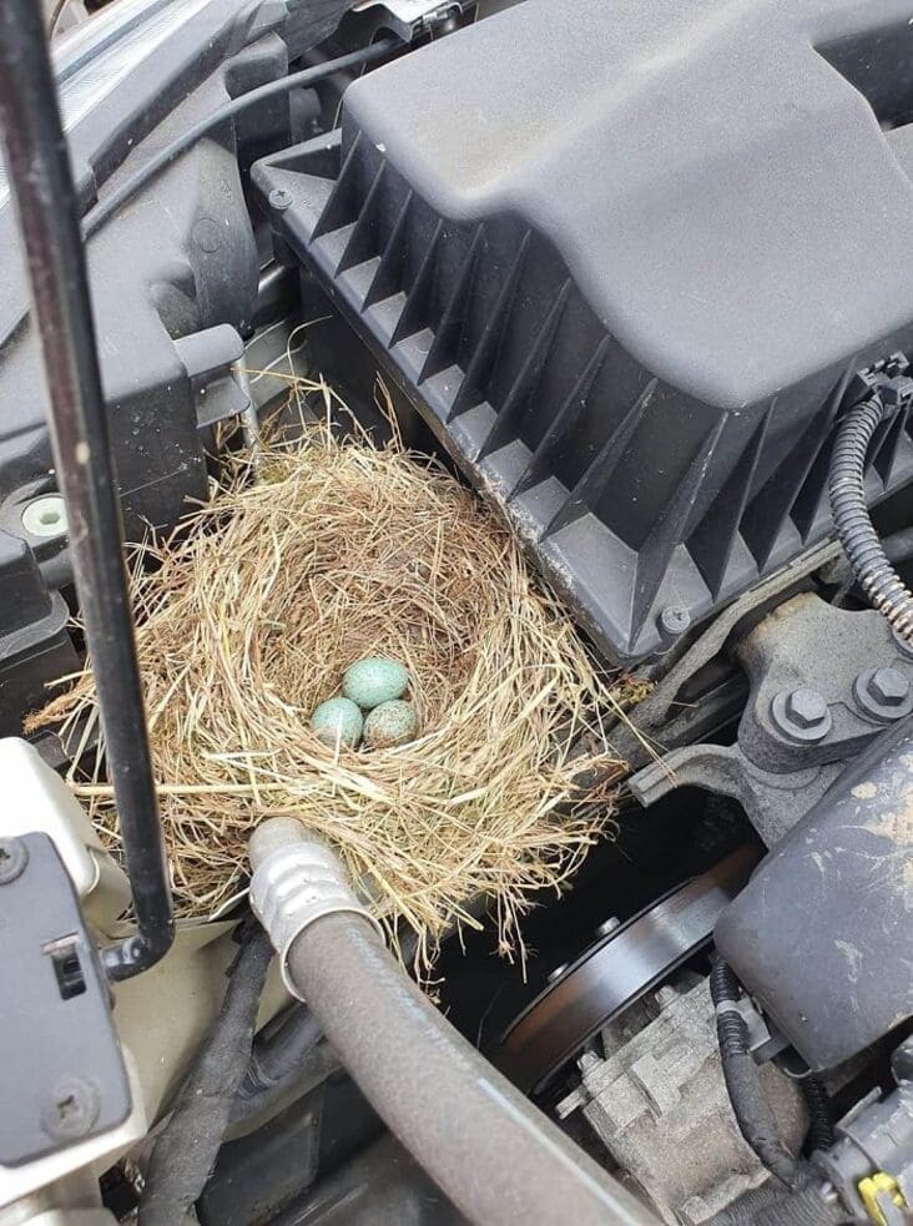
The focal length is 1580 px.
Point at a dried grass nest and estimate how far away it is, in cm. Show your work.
Position in the image: (294, 647)
Edge pixels: (150, 553), (594, 837)
Apparent size = √((594 - 150)² + (837 - 553)²) = 527 px
Physical size ≈ 22.6 cm
Depth = focal length × physical size / apparent size = 1580 × 22.6 / 527 = 67.8 cm
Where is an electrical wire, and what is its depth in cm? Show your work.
Position in the image: (220, 119)
Edge pixels: (82, 218), (397, 39)
Apparent size = √((397 - 82)² + (218 - 39)²) = 362 px
Physical size ≈ 15.4 cm
Depth = focal length × physical size / apparent size = 1580 × 15.4 / 362 = 67.2 cm
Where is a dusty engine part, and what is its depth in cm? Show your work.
Position in the image: (618, 973)
Edge pixels: (503, 1070), (755, 856)
Apparent size = √((755 - 503)² + (1070 - 856)²) = 331 px
Physical size ≈ 13.7 cm
Depth = focal length × physical size / apparent size = 1580 × 13.7 / 331 = 65.4 cm
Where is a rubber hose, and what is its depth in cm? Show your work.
Position in the image: (747, 1078)
Edge pixels: (715, 963), (782, 1182)
Apparent size = √((782 - 715)² + (1182 - 963)²) = 229 px
Physical size ≈ 8.6 cm
Depth = focal length × physical size / apparent size = 1580 × 8.6 / 229 = 59.3 cm
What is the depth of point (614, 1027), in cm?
66.3
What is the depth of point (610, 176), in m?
0.598
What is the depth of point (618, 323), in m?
0.585
